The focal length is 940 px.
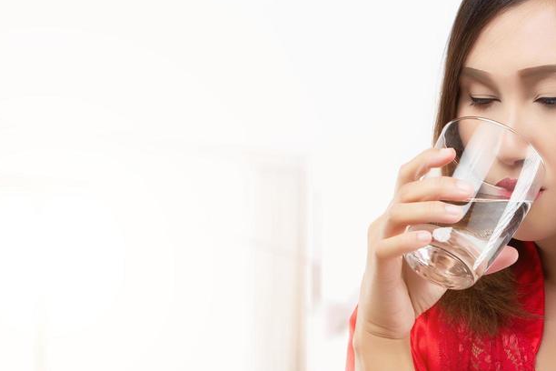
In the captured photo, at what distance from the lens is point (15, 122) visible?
589 centimetres

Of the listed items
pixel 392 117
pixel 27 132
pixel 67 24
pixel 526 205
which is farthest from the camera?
pixel 27 132

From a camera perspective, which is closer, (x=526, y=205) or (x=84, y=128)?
(x=526, y=205)

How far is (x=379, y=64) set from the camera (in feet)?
8.19

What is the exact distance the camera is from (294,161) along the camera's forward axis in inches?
259

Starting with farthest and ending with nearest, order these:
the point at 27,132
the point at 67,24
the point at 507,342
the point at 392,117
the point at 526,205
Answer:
the point at 27,132
the point at 67,24
the point at 392,117
the point at 507,342
the point at 526,205

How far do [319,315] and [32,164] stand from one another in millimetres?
2026

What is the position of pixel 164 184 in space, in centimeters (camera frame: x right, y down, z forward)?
(-74, 0, 644)

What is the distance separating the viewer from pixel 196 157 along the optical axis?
21.5 feet

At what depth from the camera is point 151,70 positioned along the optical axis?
4568 millimetres

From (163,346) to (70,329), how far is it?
0.60 m

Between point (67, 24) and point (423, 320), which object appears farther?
point (67, 24)

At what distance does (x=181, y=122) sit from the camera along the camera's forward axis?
5.67 metres

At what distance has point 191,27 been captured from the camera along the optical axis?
376cm

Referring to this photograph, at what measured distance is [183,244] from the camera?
6.42 metres

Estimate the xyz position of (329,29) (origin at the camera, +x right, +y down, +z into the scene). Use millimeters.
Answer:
(163, -478, 2963)

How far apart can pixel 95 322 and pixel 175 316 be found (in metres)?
0.51

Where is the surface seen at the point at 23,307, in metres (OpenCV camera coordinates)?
(-1.58, 0.77, 6.11)

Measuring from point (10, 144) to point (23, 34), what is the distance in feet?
6.67

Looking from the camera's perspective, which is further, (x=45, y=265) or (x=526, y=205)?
(x=45, y=265)

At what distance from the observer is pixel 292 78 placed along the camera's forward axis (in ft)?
13.8

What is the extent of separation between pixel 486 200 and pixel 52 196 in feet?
18.5

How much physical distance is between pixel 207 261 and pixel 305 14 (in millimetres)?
3652
